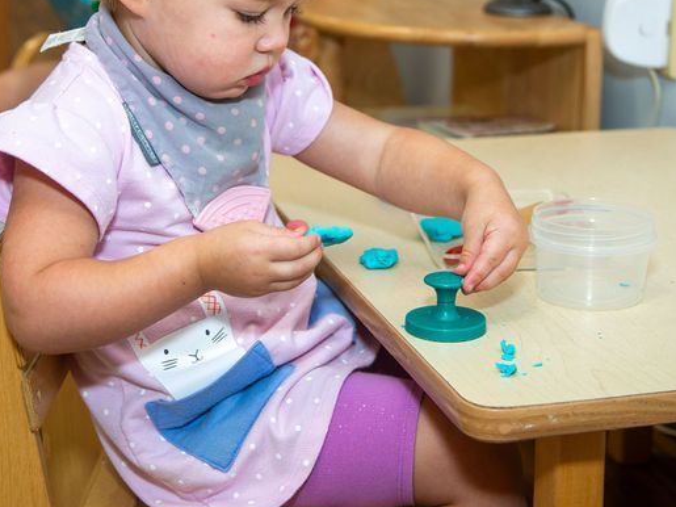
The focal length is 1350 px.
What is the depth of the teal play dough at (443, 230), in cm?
124.6
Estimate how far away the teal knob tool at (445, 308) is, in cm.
102.6
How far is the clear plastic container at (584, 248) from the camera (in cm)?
109.3
